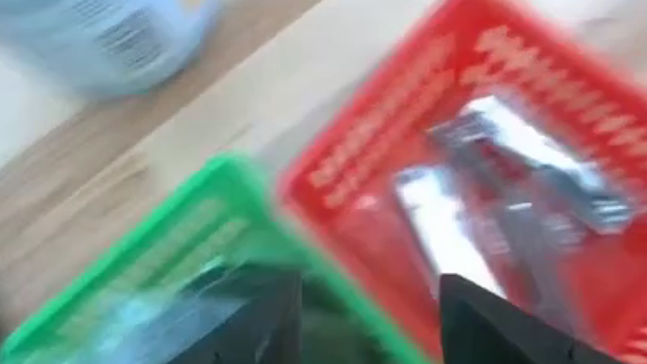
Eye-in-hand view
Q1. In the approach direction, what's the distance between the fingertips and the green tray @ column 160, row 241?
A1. Around 7.7 cm.

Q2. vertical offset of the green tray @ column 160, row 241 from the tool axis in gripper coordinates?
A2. Down by 2.1 cm.

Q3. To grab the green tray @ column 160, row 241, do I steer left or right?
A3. Left.

